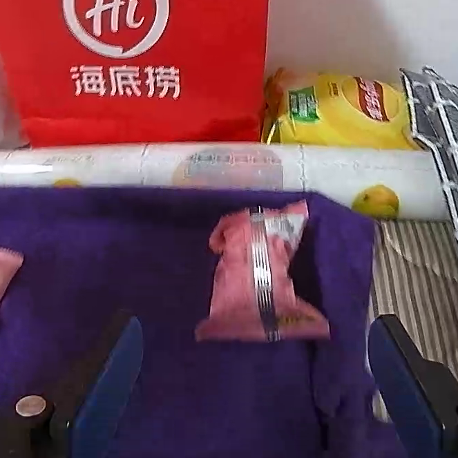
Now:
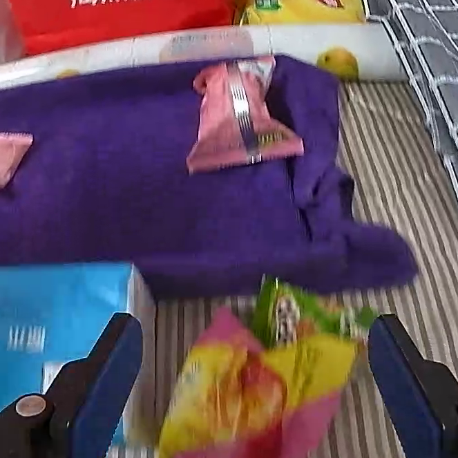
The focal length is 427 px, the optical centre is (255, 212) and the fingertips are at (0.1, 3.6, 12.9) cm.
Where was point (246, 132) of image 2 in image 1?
[266, 308]
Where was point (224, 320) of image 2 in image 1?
out of view
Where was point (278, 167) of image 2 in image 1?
[298, 351]
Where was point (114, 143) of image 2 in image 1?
[114, 283]
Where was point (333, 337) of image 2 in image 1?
out of view
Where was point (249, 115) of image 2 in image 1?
[271, 292]
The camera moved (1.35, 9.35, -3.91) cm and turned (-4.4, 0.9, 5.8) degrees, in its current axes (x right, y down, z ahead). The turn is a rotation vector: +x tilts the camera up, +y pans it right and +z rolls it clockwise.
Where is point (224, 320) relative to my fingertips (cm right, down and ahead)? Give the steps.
Same point in image 1: out of view, so can't triangulate
Estimated depth ~ 21.0 cm
Right of the camera ~ -1.6 cm
Down from the camera ~ 5.5 cm
From the fingertips = (right, down, depth) - fingertips = (-1.6, 5.5, 21.0) - (0.1, 3.6, 12.9) = (-1.7, 1.9, 8.1) cm
Is that point where the fingertips would close? no
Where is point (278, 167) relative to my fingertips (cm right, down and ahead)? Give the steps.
Same point in image 1: (298, 351)
Lens distortion: small
Corrected for the turn = (298, 351) rotated by (4.4, -0.9, -5.8) degrees = (302, 311)
Shift in y = 311 - 167 = 144 px
Pixels from centre = 311 - 212 = 99 px
Depth = (focal length * move down - pixels from centre * move ahead) / shift = (427 * 9.35 - 99 * (-3.91)) / 144 = (3992.45 - (-387.09)) / 144 = 4379.54 / 144 = 30.4 cm
Right of the camera = (x - centre x) * depth / focal length = (278 - 255) * 30.4 / 427 = 1.6 cm
Down from the camera = (y - centre y) * depth / focal length = (167 - 212) * 30.4 / 427 = -3.2 cm
From the fingertips = (right, down, depth) - fingertips = (1.6, -3.2, 30.4) - (0.1, 3.6, 12.9) = (1.5, -6.8, 17.5) cm
Is that point where the fingertips would close? no
